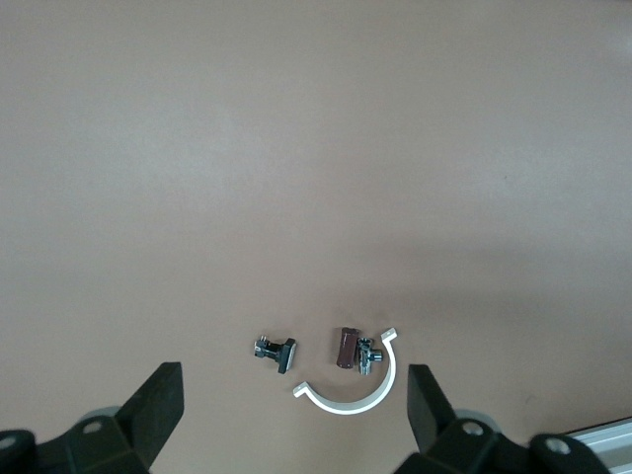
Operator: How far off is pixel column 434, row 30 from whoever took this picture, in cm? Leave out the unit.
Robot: 58.8
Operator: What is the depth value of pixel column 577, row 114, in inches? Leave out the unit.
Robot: 23.7
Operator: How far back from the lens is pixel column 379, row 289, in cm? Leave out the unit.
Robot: 63.3
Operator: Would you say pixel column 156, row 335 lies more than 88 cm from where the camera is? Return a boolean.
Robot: False
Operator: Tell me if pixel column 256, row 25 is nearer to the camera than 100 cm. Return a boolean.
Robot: True
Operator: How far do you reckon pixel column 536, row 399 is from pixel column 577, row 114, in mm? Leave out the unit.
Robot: 481
